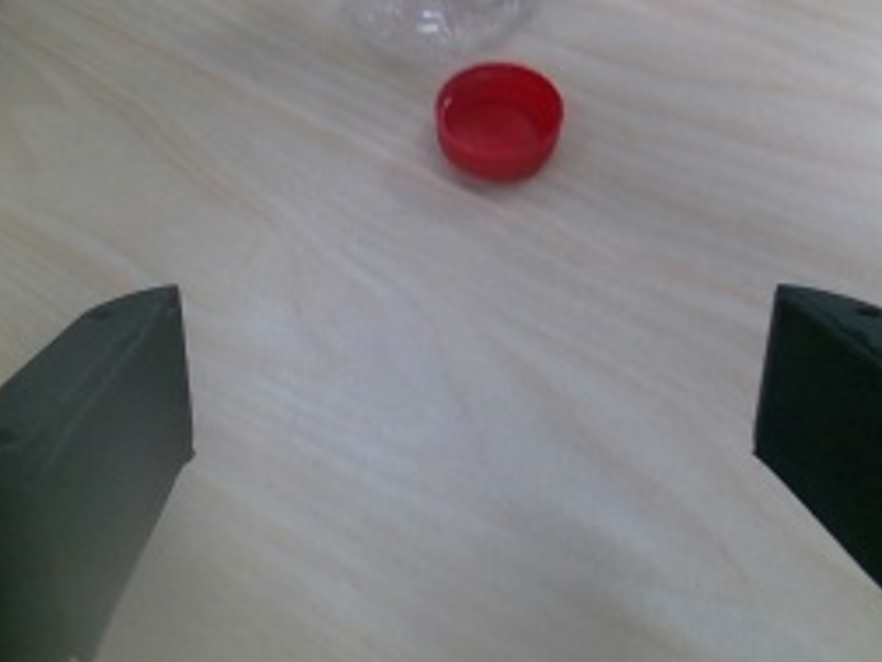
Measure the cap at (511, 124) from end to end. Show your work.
Real size ≈ 3.2 cm
Edges: (439, 124), (561, 124)
Size in the image = 561 - 439 = 122 px
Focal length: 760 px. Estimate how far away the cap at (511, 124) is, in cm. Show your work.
Distance = focal length * real size / size in the image = 760 * 3.2 / 122 = 19.9 cm
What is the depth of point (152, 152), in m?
0.21
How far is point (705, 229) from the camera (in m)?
0.19
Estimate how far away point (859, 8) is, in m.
0.23
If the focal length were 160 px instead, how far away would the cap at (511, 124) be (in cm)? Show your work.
Distance = focal length * real size / size in the image = 160 * 3.2 / 122 = 4.2 cm
